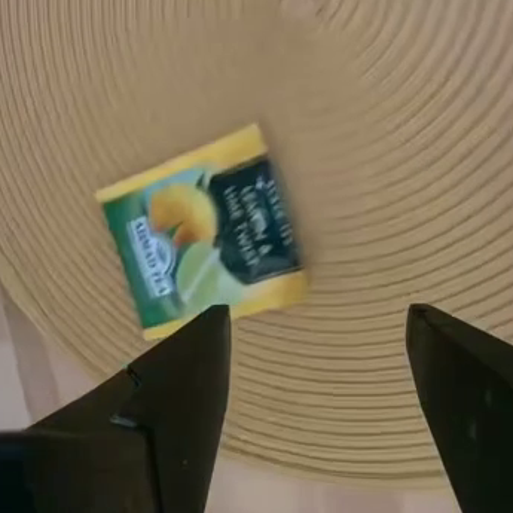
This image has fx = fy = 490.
the yellow-green tea sachet horizontal offset from tool tip	1.7 in left
depth of the yellow-green tea sachet	7.4 in
